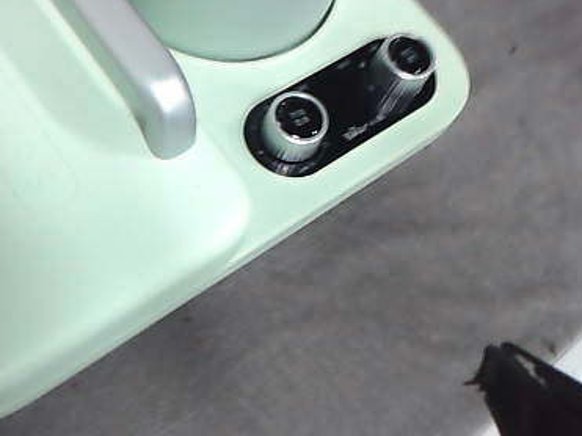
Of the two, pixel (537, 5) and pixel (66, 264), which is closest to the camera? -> Pixel (66, 264).
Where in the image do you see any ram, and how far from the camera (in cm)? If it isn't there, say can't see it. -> can't see it
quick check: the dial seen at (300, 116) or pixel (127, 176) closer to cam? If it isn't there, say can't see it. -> Pixel (127, 176).
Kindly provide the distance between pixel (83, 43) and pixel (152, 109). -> 6.4 cm.
